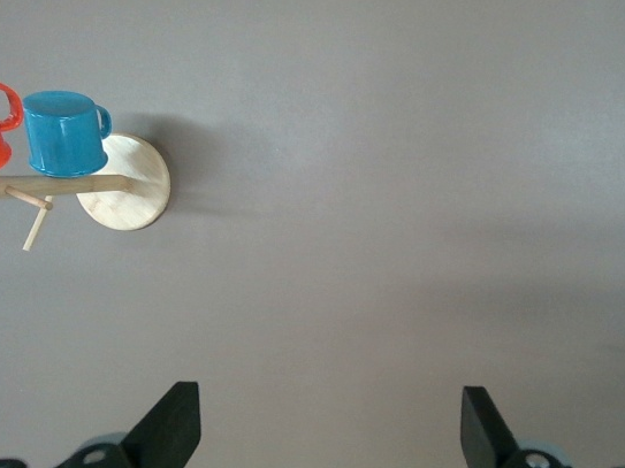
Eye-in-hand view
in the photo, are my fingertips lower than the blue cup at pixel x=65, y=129 Yes.
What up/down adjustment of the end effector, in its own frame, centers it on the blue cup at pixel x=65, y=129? Up by 152 mm.
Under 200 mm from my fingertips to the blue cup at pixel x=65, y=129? No.
